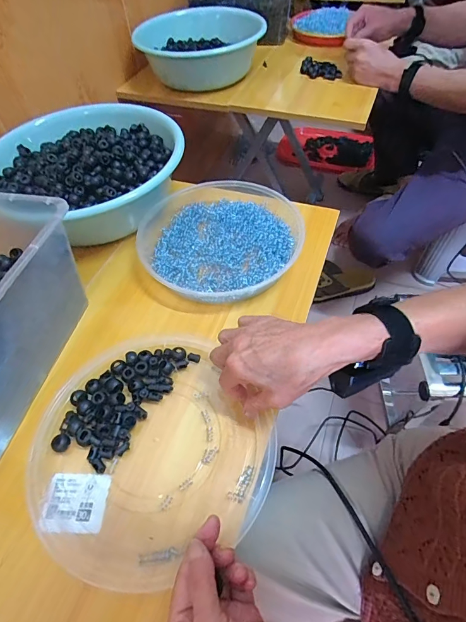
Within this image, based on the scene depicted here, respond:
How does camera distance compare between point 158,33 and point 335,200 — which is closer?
point 158,33

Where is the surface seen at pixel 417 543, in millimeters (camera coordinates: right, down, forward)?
(154, 194, 300)

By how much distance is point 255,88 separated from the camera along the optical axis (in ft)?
3.060

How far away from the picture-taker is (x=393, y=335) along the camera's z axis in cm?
29.4

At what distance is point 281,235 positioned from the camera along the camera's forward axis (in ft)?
1.677

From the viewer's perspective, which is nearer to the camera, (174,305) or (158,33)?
(174,305)

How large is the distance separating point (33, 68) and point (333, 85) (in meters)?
0.679

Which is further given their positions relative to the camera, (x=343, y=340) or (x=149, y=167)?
(x=149, y=167)

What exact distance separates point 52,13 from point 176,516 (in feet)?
3.115

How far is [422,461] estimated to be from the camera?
1.157 ft

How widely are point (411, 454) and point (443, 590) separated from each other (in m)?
0.156

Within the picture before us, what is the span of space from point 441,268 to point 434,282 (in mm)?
50

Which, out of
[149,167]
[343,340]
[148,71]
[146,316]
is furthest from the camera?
[148,71]

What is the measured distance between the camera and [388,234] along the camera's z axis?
0.840 m

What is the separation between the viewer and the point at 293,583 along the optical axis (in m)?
0.326

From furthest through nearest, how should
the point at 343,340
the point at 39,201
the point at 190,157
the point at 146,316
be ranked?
the point at 190,157 → the point at 146,316 → the point at 39,201 → the point at 343,340

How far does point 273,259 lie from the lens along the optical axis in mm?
489

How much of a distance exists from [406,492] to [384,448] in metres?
0.074

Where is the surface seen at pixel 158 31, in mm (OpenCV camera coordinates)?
(-187, -703, 904)

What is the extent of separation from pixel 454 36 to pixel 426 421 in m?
0.914

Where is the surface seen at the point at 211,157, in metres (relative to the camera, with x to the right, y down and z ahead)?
(-0.090, -0.653, 1.534)

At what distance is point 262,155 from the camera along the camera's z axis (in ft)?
3.718

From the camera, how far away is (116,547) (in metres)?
0.311
